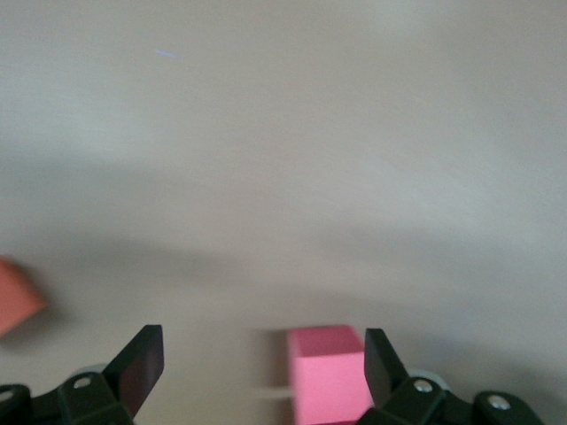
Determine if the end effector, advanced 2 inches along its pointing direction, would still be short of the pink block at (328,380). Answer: Yes
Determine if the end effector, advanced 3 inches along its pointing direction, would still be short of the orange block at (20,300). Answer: Yes
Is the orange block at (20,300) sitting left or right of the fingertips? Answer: left
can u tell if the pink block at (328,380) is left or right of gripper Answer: right
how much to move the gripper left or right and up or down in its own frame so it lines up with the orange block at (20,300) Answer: Left 8.6 inches, down 0.8 inches
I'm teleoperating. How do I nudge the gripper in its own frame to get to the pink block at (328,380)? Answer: Right 1.7 inches, down 3.1 inches, forward 4.0 inches
